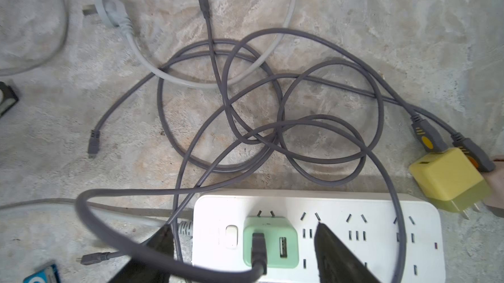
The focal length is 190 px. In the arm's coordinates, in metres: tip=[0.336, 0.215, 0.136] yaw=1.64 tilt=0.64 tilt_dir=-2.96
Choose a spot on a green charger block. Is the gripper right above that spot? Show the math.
Green charger block: at (278, 231)
Going straight down, the gripper lands at: (250, 196)
Error right in the picture ≈ 0.023 m
Error up in the picture ≈ -0.016 m
Picture right, in the arm's axes = (cos(yaw), sin(yaw)) = (cos(1.64), sin(1.64)) = (-0.069, 0.998)
Picture up, in the arm's axes = (-sin(yaw), cos(yaw)) = (-0.998, -0.069)
Move = error right * picture right + error up * picture up = 0.023 * (-0.069, 0.998) + (-0.016) * (-0.998, -0.069) = (0.014, 0.024) m
Goal = tip + move = (0.336, 0.215) + (0.014, 0.024) = (0.350, 0.239) m
Distance to move = sqrt(0.014^2 + 0.024^2) = 0.028 m
Lined up (within 0.02 m)? 0.028 >= 0.02, so no
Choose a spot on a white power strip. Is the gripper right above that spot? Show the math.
White power strip: at (358, 215)
Going straight down, the gripper lands at: (250, 196)
Error right in the picture ≈ 0.101 m
Error up in the picture ≈ -0.014 m
Picture right, in the arm's axes = (cos(yaw), sin(yaw)) = (cos(1.64), sin(1.64)) = (-0.069, 0.998)
Picture up, in the arm's axes = (-sin(yaw), cos(yaw)) = (-0.998, -0.069)
Move = error right * picture right + error up * picture up = 0.101 * (-0.069, 0.998) + (-0.014) * (-0.998, -0.069) = (0.007, 0.102) m
Goal = tip + move = (0.336, 0.215) + (0.007, 0.102) = (0.343, 0.317) m
Distance to move = sqrt(0.007^2 + 0.102^2) = 0.102 m
Lined up (within 0.02 m)? 0.102 >= 0.02, so no
